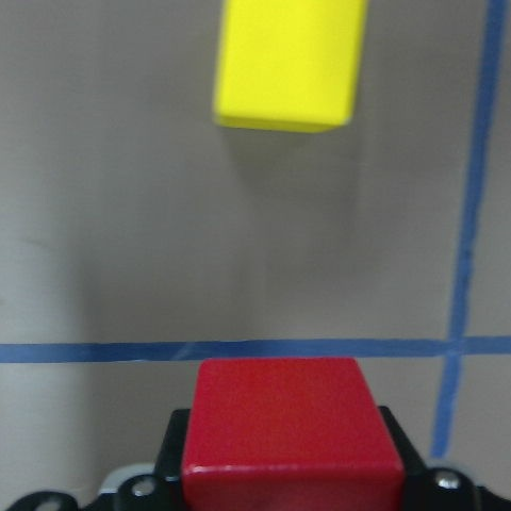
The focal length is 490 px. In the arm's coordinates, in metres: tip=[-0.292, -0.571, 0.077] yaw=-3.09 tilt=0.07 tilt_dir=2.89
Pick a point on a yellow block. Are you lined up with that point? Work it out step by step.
Yellow block: at (287, 52)
Where the gripper would land: (254, 347)
Gap right in the picture ≈ 0.010 m
Gap up in the picture ≈ 0.128 m
Picture right, in the arm's axes = (cos(yaw), sin(yaw)) = (cos(-3.09), sin(-3.09)) = (-0.999, -0.052)
Picture up, in the arm's axes = (-sin(yaw), cos(yaw)) = (0.052, -0.999)
Move = gap right * picture right + gap up * picture up = 0.010 * (-0.999, -0.052) + 0.128 * (0.052, -0.999) = (-0.003, -0.128) m
New position = tip + move = (-0.292, -0.571) + (-0.003, -0.128) = (-0.295, -0.699) m
Length of the move = sqrt((-0.003)^2 + (-0.128)^2) = 0.128 m
Lined up (within 0.02 m)? 0.128 >= 0.02, so no
